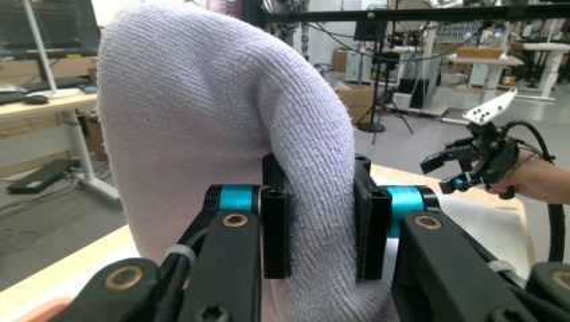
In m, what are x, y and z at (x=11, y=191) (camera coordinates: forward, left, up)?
(1.770, 1.673, -0.184)

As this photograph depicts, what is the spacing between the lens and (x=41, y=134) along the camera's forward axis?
62.52 inches

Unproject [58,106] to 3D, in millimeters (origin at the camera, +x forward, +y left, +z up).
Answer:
(1260, 988, 238)

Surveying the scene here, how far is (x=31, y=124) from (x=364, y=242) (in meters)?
2.129

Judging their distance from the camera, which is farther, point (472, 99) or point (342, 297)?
point (472, 99)

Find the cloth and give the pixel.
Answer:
[222,134]

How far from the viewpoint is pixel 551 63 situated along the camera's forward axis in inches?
147.01

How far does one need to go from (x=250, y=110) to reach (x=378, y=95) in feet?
11.007

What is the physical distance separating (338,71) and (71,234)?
387.7 centimetres

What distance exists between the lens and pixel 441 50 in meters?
3.278

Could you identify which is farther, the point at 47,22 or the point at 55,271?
the point at 47,22

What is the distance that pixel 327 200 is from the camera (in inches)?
3.25

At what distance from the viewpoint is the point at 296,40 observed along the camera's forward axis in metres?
3.771

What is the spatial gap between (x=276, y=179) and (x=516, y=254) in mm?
497

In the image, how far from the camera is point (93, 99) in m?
1.359

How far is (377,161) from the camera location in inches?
86.74

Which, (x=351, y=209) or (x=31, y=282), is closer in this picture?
(x=351, y=209)

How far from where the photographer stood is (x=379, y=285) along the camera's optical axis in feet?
0.270
